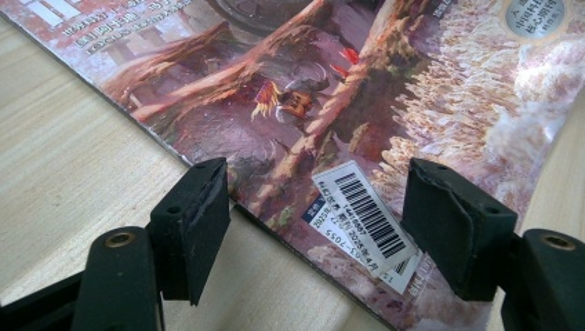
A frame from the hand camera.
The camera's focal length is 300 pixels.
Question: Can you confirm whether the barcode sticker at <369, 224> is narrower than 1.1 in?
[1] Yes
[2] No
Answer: [1]

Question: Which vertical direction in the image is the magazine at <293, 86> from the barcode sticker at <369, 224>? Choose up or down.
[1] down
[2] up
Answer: [2]

